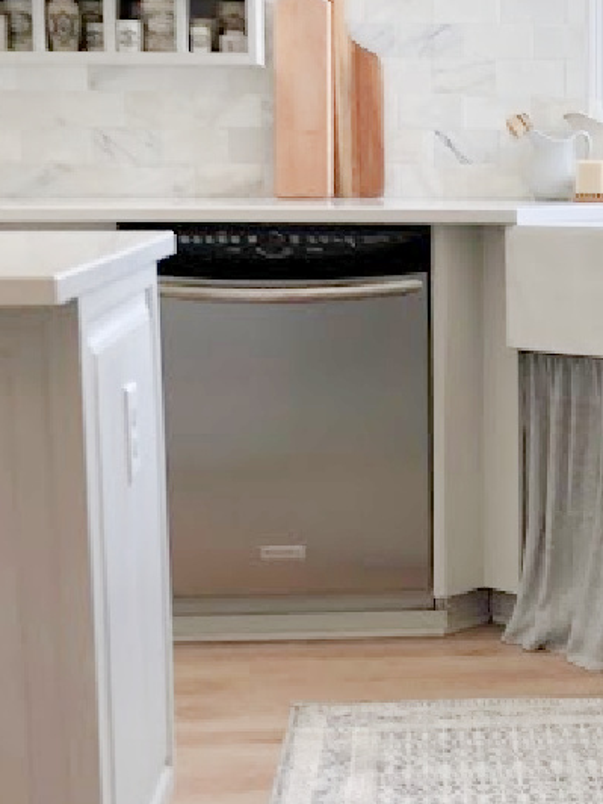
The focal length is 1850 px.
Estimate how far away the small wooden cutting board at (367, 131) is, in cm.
423.8
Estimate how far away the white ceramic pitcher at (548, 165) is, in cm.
420.3
